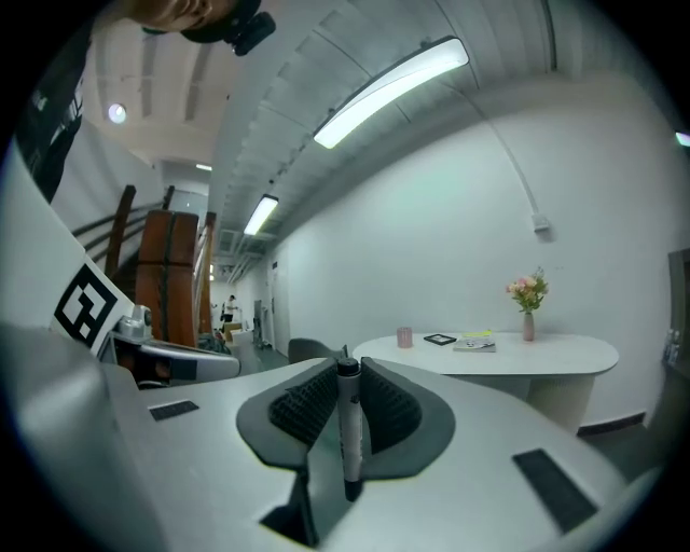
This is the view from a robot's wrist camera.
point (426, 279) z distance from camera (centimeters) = 112
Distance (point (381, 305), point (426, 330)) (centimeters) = 44
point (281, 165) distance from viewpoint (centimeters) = 171
